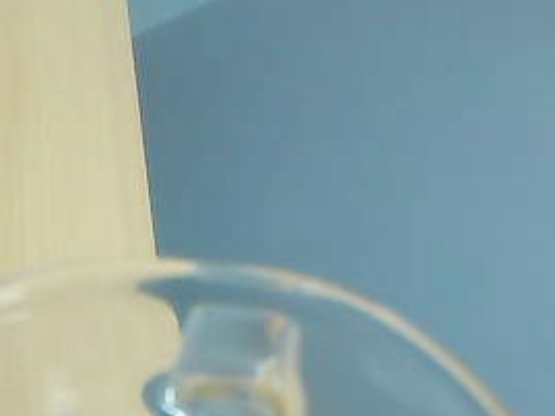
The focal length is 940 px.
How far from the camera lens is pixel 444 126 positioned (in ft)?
6.012

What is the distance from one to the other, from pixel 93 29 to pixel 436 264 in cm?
106.7

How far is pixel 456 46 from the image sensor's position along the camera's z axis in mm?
1898

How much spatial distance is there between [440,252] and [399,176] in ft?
0.622

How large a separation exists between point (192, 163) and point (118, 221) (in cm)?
140.6

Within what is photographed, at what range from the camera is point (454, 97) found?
185.0 centimetres

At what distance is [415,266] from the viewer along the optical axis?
1.737 meters

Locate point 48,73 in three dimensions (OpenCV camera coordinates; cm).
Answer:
(-16.6, -9.8, 67.5)

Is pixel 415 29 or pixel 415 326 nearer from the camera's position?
pixel 415 326

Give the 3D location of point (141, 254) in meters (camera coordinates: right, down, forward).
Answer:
(-0.103, 0.035, 0.712)

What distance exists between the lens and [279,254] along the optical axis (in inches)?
74.26

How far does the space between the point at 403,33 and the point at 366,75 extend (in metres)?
0.119

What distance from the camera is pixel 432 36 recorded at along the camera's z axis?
1.940 meters

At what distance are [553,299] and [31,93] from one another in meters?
1.167

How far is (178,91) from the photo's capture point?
7.296ft

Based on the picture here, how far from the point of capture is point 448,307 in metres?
1.675

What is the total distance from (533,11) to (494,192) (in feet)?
1.308

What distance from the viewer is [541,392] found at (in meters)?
1.542

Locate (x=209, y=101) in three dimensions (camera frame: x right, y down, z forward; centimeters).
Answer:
(-15.8, -24.6, 216.0)
